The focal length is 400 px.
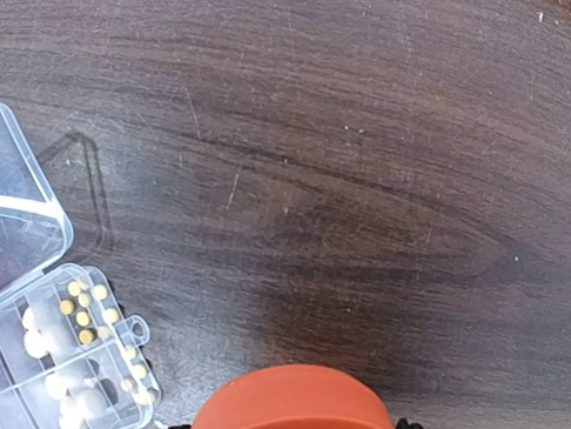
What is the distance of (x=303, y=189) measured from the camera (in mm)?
138

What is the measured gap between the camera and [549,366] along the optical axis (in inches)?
5.04

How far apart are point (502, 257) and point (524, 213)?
2.0 centimetres

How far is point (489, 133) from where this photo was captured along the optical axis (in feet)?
0.44

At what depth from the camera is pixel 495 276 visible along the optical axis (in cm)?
13.2

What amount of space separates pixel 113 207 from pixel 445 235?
123 millimetres

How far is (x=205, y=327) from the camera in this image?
0.452 feet

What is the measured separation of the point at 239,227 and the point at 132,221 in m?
0.04

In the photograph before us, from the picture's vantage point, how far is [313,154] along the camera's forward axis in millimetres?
138

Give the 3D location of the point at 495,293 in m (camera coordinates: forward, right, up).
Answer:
(0.132, 0.078, -0.028)

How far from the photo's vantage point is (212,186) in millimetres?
140

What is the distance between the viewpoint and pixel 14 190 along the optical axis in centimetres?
14.4

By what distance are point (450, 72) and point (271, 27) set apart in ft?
0.23

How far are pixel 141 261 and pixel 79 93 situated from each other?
7.6 cm

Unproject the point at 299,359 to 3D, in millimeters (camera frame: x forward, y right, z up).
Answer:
(135, 5, -51)

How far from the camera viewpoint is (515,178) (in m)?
0.13

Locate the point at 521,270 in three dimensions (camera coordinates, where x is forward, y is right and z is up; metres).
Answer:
(0.131, 0.089, -0.020)

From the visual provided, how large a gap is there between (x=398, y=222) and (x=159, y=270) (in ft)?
0.29
